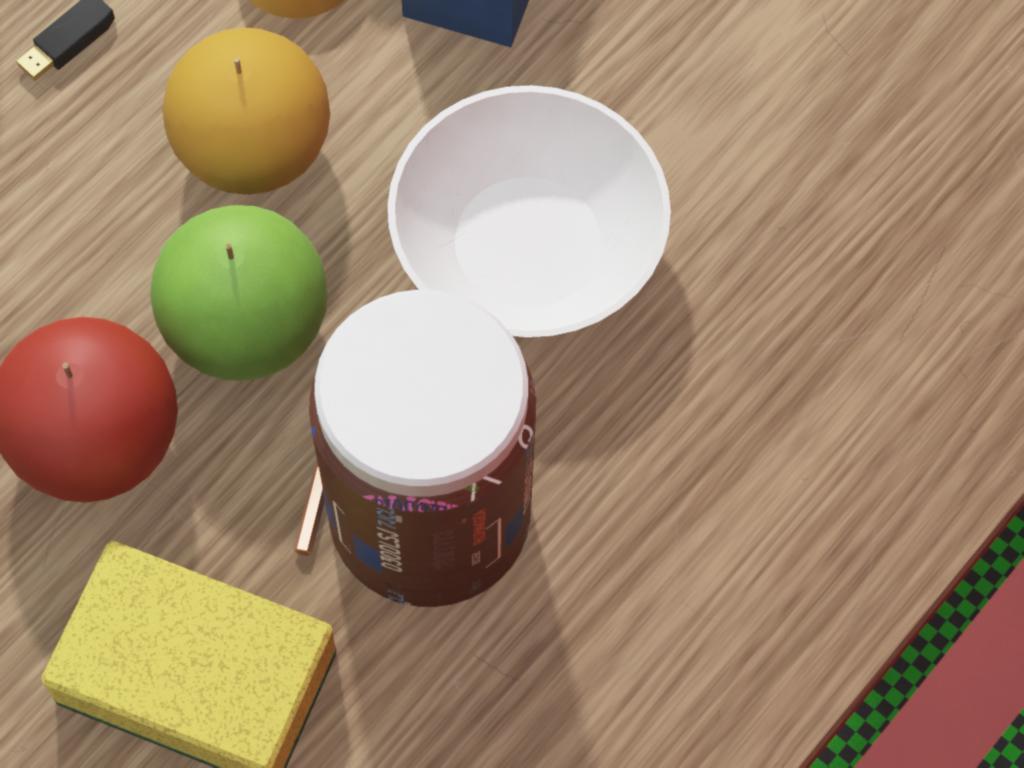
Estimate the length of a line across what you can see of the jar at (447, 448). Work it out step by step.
True size: about 8.2 cm
Edge pixels: (315, 448), (533, 448)
Size in pixels = 533 - 315 = 218 px
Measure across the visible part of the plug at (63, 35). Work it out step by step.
True size: about 1.9 cm
Edge pixels: (53, 22), (78, 53)
Size in pixels = sqrt((78 - 53)^2 + (53 - 22)^2) = 40 px
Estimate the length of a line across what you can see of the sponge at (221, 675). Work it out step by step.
True size: about 10.4 cm
Edge pixels: (71, 616), (310, 710)
Size in pixels = sqrt((310 - 71)^2 + (710 - 616)^2) = 257 px
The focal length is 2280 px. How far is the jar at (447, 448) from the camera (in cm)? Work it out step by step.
Depth = focal length * true size / size in pixels = 2280 * 8.2 / 218 = 85.8 cm
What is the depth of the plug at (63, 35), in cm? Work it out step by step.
Depth = focal length * true size / size in pixels = 2280 * 1.9 / 40 = 108.3 cm
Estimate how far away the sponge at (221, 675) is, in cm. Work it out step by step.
Depth = focal length * true size / size in pixels = 2280 * 10.4 / 257 = 92.3 cm
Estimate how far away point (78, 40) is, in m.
1.05
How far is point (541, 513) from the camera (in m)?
0.97
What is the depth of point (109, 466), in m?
0.93
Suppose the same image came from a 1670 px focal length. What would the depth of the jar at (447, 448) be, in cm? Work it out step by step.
Depth = focal length * true size / size in pixels = 1670 * 8.2 / 218 = 62.8 cm
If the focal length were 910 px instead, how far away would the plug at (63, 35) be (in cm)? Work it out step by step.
Depth = focal length * true size / size in pixels = 910 * 1.9 / 40 = 43.2 cm
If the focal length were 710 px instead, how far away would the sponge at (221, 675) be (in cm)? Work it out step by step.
Depth = focal length * true size / size in pixels = 710 * 10.4 / 257 = 28.7 cm
